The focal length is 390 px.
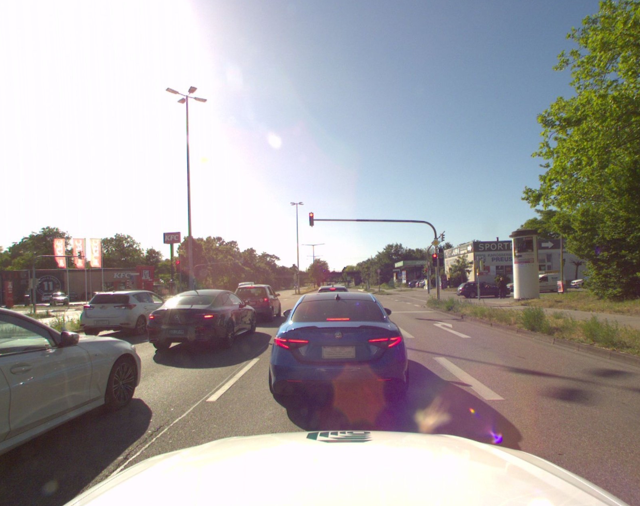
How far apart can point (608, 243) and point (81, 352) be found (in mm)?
17231

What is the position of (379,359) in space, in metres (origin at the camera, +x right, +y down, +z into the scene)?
(0.72, 1.25, 4.53)

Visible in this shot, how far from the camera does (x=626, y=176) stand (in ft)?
44.8

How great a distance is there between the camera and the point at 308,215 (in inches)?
979

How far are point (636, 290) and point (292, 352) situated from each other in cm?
1506

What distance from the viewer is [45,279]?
6795cm

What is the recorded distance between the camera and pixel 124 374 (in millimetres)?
5061

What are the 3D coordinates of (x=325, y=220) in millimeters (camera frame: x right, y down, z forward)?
(428, -1969, 25051)

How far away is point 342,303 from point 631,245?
14.4 metres

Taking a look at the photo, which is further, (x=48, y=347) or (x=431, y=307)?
(x=431, y=307)

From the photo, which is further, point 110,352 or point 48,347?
point 110,352

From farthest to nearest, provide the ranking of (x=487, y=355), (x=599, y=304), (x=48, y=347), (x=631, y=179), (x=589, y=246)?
(x=589, y=246)
(x=599, y=304)
(x=631, y=179)
(x=487, y=355)
(x=48, y=347)

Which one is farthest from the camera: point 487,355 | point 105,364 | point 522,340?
point 522,340

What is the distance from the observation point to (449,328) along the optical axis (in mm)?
13109

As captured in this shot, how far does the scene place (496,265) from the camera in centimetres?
5409

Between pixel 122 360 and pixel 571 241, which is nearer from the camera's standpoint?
pixel 122 360

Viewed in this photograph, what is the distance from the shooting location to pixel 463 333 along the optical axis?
11495 mm

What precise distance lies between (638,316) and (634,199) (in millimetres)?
4464

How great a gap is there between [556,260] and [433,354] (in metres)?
55.1

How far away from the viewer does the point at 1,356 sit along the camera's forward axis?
3.29 m

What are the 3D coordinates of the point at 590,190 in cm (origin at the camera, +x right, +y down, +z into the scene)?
(1349, -306, 1920)

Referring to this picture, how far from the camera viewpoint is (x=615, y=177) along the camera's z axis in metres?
14.1

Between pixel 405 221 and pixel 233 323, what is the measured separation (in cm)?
1709
